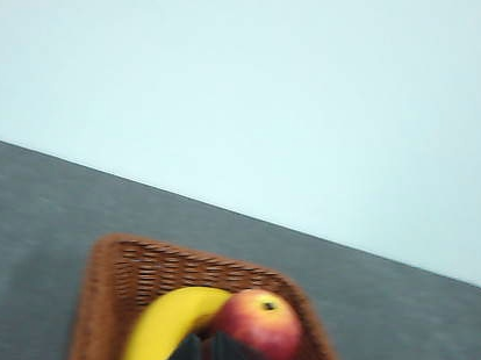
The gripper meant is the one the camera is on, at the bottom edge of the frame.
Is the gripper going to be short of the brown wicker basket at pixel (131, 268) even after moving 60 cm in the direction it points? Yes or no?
No

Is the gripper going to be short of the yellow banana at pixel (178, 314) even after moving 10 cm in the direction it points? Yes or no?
Yes

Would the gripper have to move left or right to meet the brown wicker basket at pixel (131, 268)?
left

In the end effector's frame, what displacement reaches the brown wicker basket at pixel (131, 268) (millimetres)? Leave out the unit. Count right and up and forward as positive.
[-65, -125, 305]

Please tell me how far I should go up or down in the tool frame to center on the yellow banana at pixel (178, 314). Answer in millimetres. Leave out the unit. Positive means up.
-132

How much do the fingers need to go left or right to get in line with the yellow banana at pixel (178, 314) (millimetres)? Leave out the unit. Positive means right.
-22

